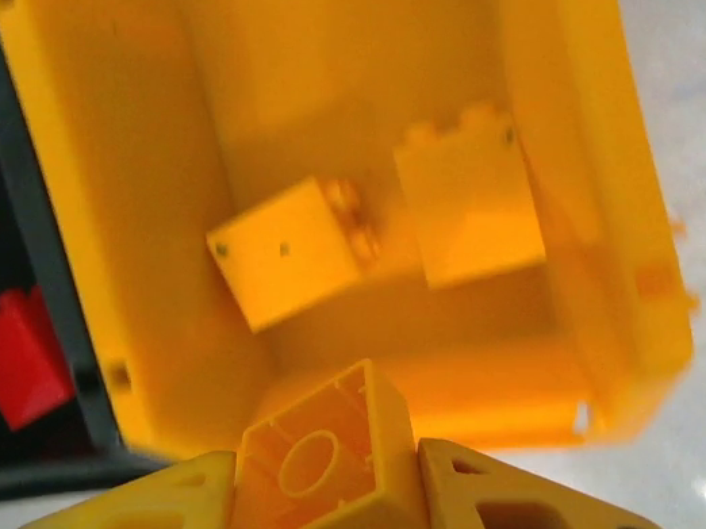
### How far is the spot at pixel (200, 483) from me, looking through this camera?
3.0 inches

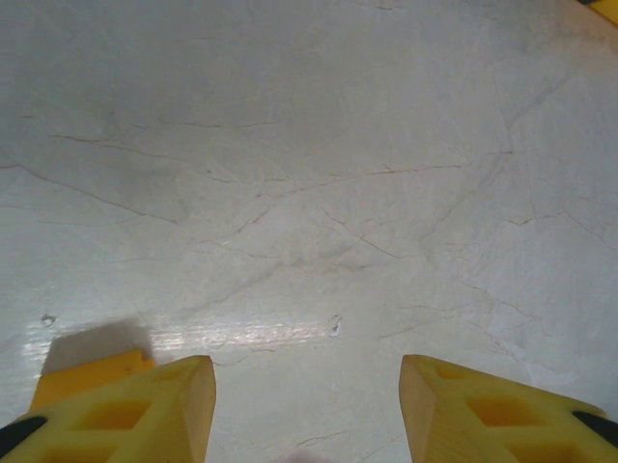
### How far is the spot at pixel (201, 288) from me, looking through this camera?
6.9 inches

